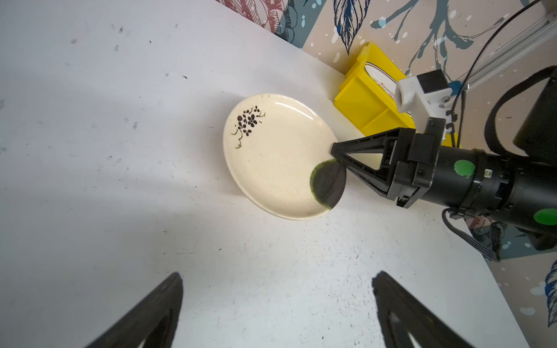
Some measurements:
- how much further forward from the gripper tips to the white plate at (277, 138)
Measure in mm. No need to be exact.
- around 163 mm
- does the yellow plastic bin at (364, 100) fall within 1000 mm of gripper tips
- yes
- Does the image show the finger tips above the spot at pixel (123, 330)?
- yes
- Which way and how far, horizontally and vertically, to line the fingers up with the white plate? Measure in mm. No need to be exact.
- 0 mm to the right, then 14 mm up
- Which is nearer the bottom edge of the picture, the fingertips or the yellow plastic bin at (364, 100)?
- the fingertips
